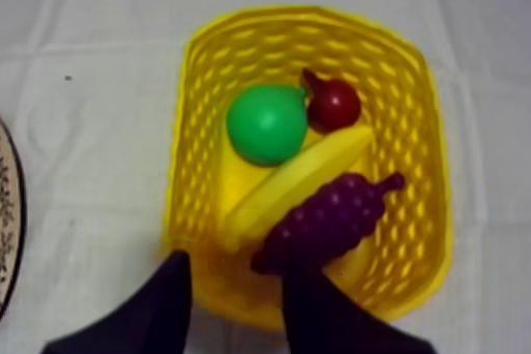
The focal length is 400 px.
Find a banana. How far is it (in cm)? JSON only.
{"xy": [298, 189], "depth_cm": 30.7}
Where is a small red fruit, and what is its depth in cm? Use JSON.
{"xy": [332, 102], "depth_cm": 32.4}
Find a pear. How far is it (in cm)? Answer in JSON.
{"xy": [267, 123], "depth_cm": 30.2}
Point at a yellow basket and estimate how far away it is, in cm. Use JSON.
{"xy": [416, 174], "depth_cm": 28.2}
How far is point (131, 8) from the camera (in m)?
0.399
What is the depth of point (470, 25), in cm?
41.7
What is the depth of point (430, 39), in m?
0.405
